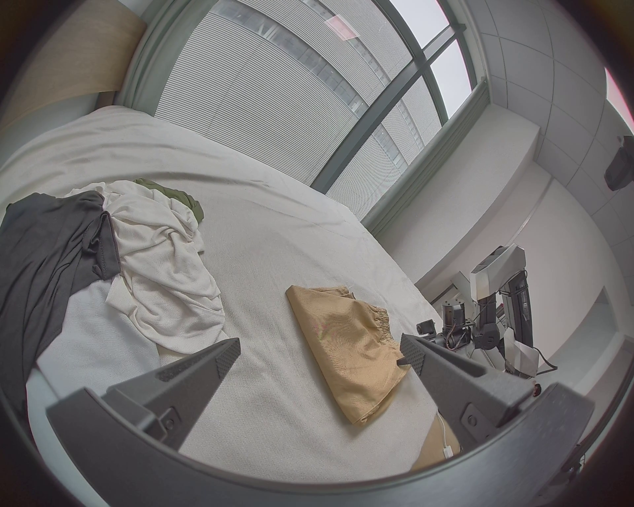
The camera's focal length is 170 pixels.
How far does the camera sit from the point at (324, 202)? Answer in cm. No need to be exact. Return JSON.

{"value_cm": 116}

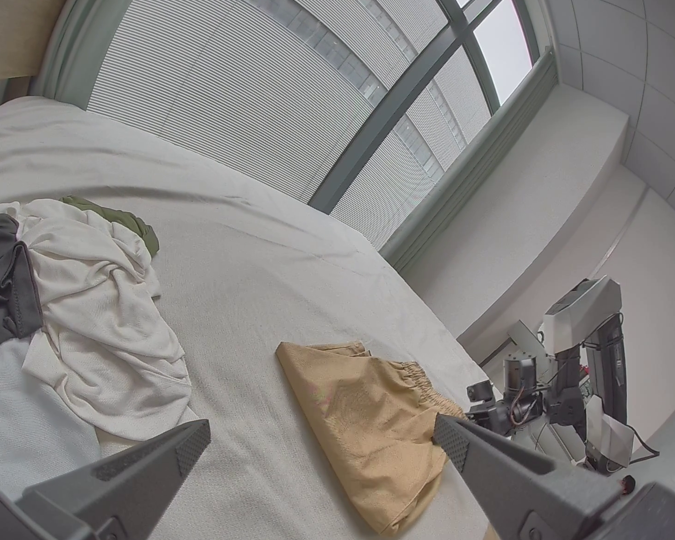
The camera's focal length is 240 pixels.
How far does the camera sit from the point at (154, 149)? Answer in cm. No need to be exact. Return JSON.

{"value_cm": 59}

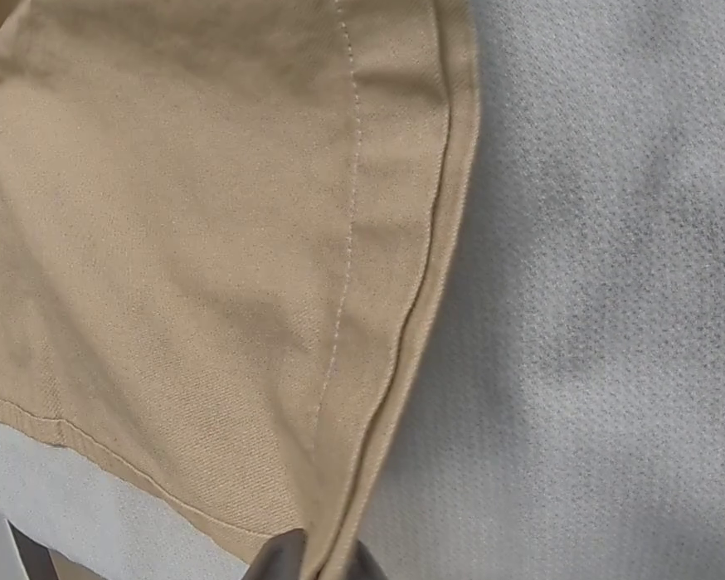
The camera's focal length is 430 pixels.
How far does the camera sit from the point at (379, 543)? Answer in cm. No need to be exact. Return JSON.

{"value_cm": 11}

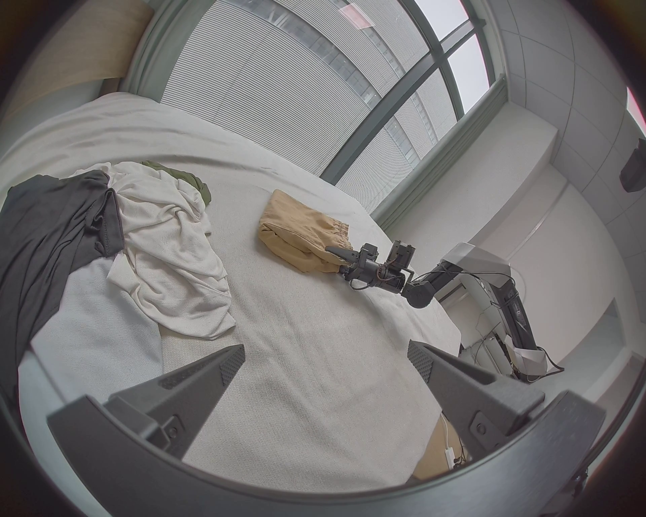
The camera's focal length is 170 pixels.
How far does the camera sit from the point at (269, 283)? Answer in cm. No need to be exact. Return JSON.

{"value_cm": 28}

